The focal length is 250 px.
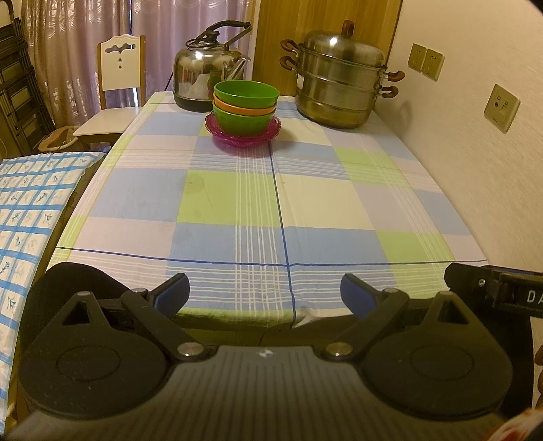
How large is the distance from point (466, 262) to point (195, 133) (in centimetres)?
71.1

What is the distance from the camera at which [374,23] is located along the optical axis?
66.2cm

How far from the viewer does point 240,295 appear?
0.327 metres

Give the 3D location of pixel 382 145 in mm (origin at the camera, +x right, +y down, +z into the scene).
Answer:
(364, -216, 698)

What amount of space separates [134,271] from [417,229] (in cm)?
52.2

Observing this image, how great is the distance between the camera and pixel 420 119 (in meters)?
0.649

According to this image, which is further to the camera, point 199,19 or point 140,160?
point 199,19

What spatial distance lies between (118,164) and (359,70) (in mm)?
659

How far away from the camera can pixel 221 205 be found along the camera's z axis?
44.2 centimetres

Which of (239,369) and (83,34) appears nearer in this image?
(239,369)

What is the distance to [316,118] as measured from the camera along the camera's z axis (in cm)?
71.6

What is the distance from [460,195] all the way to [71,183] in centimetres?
132.9

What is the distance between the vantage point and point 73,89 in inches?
54.85

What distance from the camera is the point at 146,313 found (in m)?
0.076

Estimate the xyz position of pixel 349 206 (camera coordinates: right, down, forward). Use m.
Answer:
(0.166, -0.017, 0.478)

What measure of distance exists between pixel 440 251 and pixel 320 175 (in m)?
0.307

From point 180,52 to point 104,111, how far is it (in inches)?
48.98

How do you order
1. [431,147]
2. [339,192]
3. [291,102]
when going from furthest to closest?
[291,102]
[431,147]
[339,192]

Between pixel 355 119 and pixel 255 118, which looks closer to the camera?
pixel 255 118

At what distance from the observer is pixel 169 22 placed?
122.2 centimetres

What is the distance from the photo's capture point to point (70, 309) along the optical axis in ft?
0.225

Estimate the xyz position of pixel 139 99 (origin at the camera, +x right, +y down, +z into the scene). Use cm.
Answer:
(-89.2, -83.0, 151.7)

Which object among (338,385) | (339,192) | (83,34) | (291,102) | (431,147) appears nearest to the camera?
(338,385)
